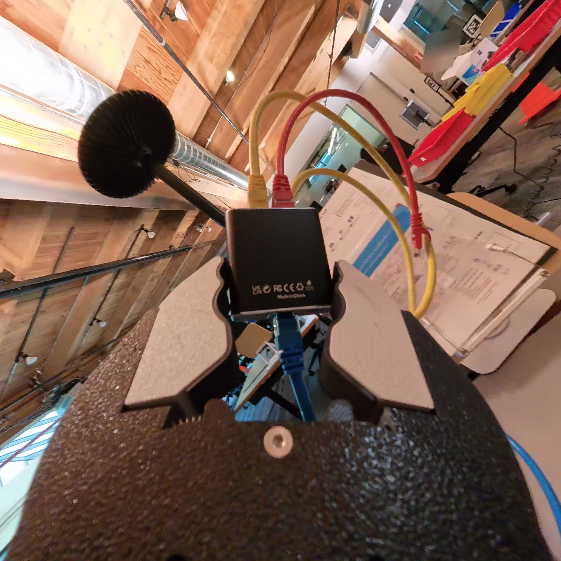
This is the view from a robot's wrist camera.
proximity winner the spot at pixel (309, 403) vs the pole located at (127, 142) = the spot at pixel (309, 403)
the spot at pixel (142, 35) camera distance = 2.15 m
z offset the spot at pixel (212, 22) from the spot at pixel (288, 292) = 2.50 m
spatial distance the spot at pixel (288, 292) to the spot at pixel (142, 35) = 3.28 m
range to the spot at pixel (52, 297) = 3.32 m
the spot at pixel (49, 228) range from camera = 2.60 m
